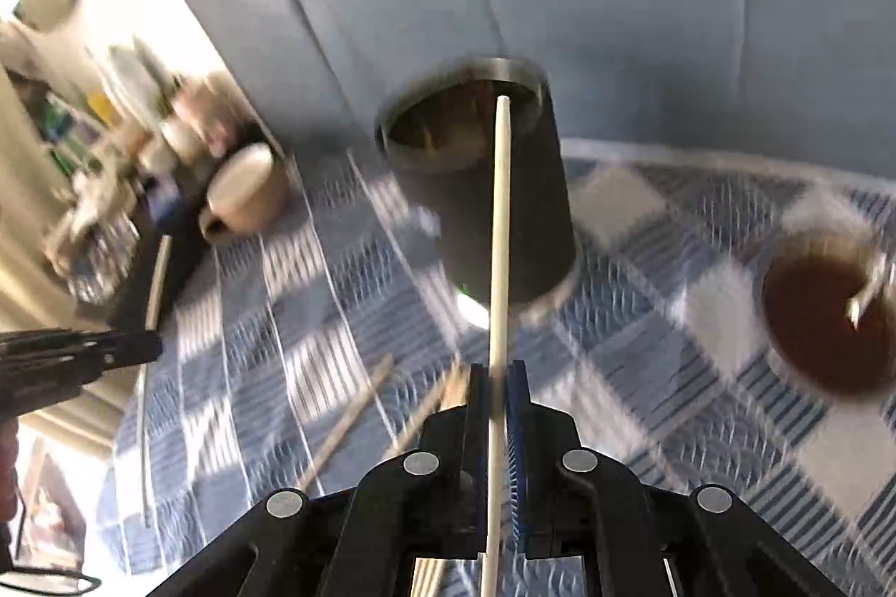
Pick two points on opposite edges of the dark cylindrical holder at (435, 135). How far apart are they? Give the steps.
Actual size ~ 18.0 cm
Edges: (443, 71), (549, 297)
Size in pixels = sqrt((549 - 443)**2 + (297 - 71)**2) = 250 px
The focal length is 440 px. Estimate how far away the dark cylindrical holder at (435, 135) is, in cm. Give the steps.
Distance = focal length * actual size / size in pixels = 440 * 18.0 / 250 = 31.7 cm
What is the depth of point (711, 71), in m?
0.300
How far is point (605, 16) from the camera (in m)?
0.294
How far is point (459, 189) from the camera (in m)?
0.234
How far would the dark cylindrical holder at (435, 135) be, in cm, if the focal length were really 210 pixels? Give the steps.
Distance = focal length * actual size / size in pixels = 210 * 18.0 / 250 = 15.1 cm
